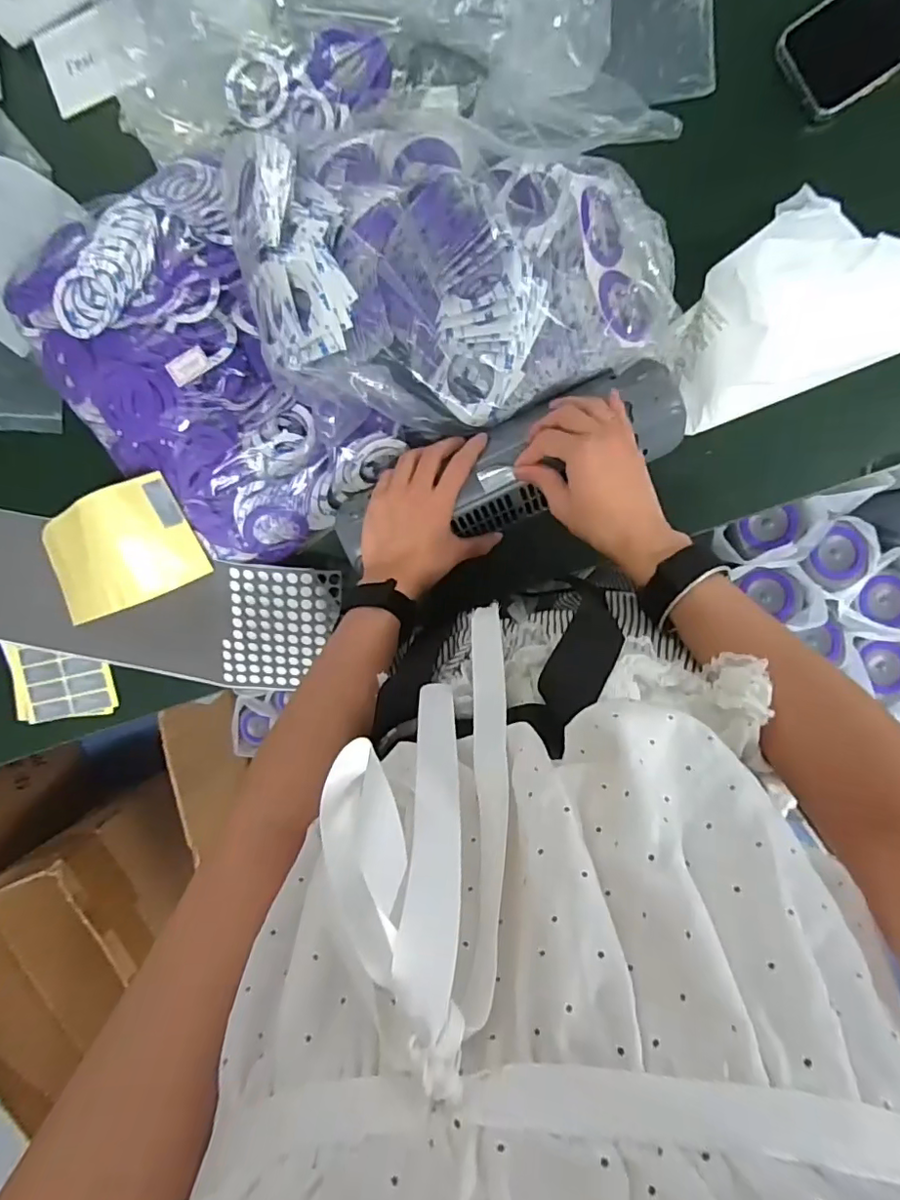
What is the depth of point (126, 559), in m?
0.51
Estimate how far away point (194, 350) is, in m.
0.49
